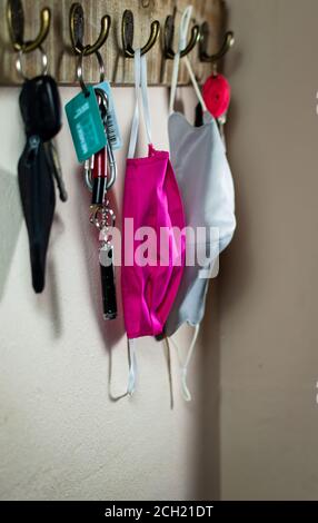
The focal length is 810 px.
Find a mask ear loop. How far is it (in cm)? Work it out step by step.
Pixel: (187, 61)
Endpoints: (172, 111), (185, 10)
Span in the image = sqrt((185 - 172)**2 + (111 - 10)**2) = 102 px
Actual span ~ 9.8 cm
Distance = focal length * actual span / span in the image = 810 * 9.8 / 102 = 77.8 cm
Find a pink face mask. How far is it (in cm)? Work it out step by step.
Pixel: (158, 217)
Endpoints: (131, 391), (138, 50)
Span in the image = sqrt((138 - 131)**2 + (391 - 50)**2) = 341 px
Actual span ~ 31.9 cm
Distance = focal length * actual span / span in the image = 810 * 31.9 / 341 = 75.8 cm
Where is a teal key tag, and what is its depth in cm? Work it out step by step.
Pixel: (86, 125)
Endpoints: (82, 92), (89, 157)
Span in the image = sqrt((89 - 82)**2 + (157 - 92)**2) = 65 px
Actual span ~ 5.5 cm
Distance = focal length * actual span / span in the image = 810 * 5.5 / 65 = 68.5 cm
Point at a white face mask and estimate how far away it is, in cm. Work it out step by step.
Pixel: (198, 197)
Endpoints: (188, 397), (191, 10)
Span in the image = sqrt((191 - 188)**2 + (397 - 10)**2) = 387 px
Actual span ~ 37.3 cm
Distance = focal length * actual span / span in the image = 810 * 37.3 / 387 = 78.1 cm
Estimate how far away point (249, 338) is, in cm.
88.6
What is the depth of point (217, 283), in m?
0.907
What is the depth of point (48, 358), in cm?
74.6
